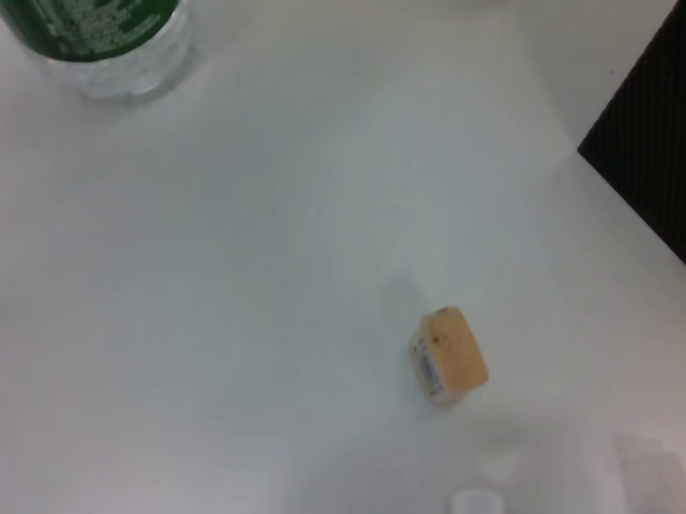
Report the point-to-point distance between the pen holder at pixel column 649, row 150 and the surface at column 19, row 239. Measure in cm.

20.0 centimetres

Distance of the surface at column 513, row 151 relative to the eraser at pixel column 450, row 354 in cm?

8.9 centimetres

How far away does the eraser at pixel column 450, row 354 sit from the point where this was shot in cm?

17.1 centimetres

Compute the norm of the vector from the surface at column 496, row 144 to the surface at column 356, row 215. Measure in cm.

5.6 centimetres

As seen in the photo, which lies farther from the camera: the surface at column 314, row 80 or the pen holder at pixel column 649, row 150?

the surface at column 314, row 80

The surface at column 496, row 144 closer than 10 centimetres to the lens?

no

